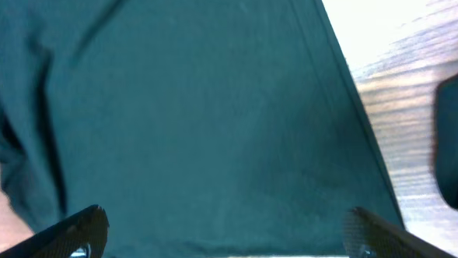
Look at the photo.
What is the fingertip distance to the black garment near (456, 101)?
18.9 cm
